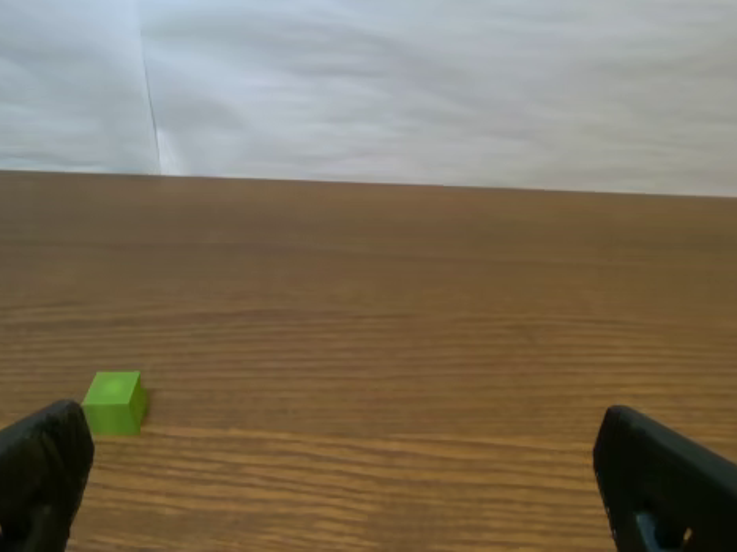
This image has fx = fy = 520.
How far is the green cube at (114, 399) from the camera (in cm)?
30.2
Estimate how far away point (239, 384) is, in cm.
34.3
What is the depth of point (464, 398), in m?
0.338
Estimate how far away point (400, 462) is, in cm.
29.3
